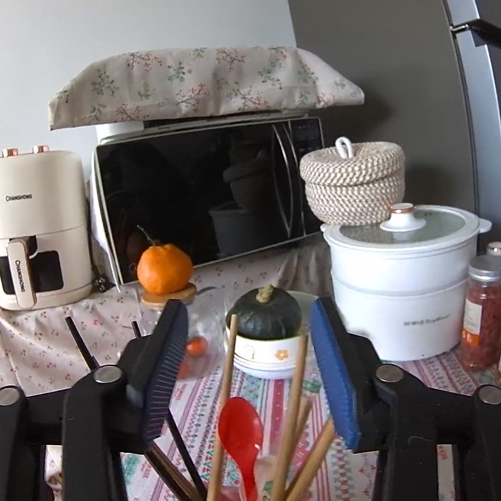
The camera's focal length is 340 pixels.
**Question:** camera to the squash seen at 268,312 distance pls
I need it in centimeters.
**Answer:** The distance from the camera to the squash seen at 268,312 is 45.7 centimeters.

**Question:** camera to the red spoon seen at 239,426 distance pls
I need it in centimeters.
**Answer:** The distance from the camera to the red spoon seen at 239,426 is 16.9 centimeters.

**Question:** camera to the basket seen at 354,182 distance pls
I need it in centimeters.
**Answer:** The distance from the camera to the basket seen at 354,182 is 46.5 centimeters.

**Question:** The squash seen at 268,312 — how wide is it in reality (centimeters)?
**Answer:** The width across the squash seen at 268,312 works out to 10.4 centimeters.

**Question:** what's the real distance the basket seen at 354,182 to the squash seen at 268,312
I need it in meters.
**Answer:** The distance from the basket seen at 354,182 to the squash seen at 268,312 is 0.216 meters.

